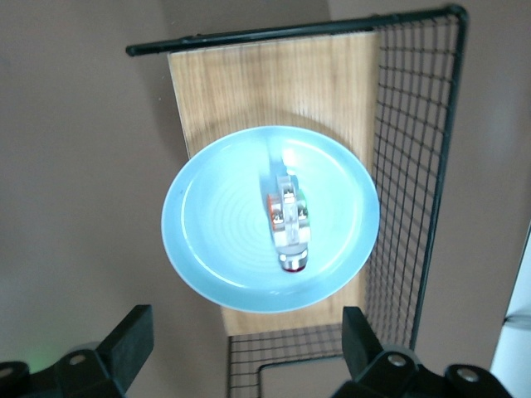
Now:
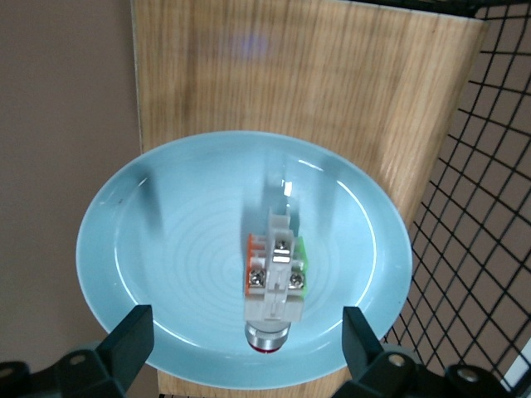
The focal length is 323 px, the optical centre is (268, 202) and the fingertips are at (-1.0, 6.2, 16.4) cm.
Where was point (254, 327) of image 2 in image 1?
[283, 253]
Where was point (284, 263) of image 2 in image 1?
[292, 203]
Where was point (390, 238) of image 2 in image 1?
[359, 179]
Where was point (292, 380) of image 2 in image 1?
[321, 296]
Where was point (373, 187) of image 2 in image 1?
[339, 147]
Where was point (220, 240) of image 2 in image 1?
[249, 204]
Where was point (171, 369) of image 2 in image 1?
[232, 305]
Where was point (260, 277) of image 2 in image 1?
[279, 216]
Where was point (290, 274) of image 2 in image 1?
[297, 210]
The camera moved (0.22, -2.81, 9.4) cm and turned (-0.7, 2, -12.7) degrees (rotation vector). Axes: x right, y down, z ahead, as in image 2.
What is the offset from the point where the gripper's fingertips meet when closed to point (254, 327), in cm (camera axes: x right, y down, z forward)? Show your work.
Match in image 1: (283, 253)
Lens distortion: small
Corrected for the turn = (283, 253) rotated by (0.7, -2, 12.7) degrees = (261, 250)
Shift in y = 250 - 327 = -77 px
Pixels from centre = 250 - 202 = 48 px
Depth = (focal length × move down - pixels from centre × move ahead) / shift = (323 × (-2.81) - 48 × 9.4) / (-77) = (-907.63 - 451.2) / (-77) = -1358.83 / (-77) = 17.6 cm
Right of the camera = (x - centre x) × depth / focal length = (254 - 268) × 17.6 / 323 = -0.8 cm
Down from the camera = (y - centre y) × depth / focal length = (327 - 202) × 17.6 / 323 = 6.8 cm
From the fingertips = (right, down, depth) - fingertips = (-0.8, 6.8, 17.6) - (-1.0, 6.2, 16.4) = (0.2, 0.6, 1.2) cm
Would the fingertips close on that exact spot? maybe
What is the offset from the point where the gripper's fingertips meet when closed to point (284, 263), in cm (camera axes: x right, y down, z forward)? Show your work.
Match in image 1: (292, 203)
Lens distortion: small
Corrected for the turn = (292, 203) rotated by (0.7, -2, 12.7) degrees = (280, 203)
Shift in y = 203 - 263 = -60 px
Pixels from centre = 203 - 202 = 1 px
Depth = (focal length × move down - pixels from centre × move ahead) / shift = (323 × (-2.81) - 1 × 9.4) / (-60) = (-907.63 - 9.4) / (-60) = -917.03 / (-60) = 15.3 cm
Right of the camera = (x - centre x) × depth / focal length = (284 - 268) × 15.3 / 323 = 0.8 cm
Down from the camera = (y - centre y) × depth / focal length = (263 - 202) × 15.3 / 323 = 2.9 cm
From the fingertips = (right, down, depth) - fingertips = (0.8, 2.9, 15.3) - (-1.0, 6.2, 16.4) = (1.8, -3.3, -1.1) cm
Would the fingertips close on that exact spot? no
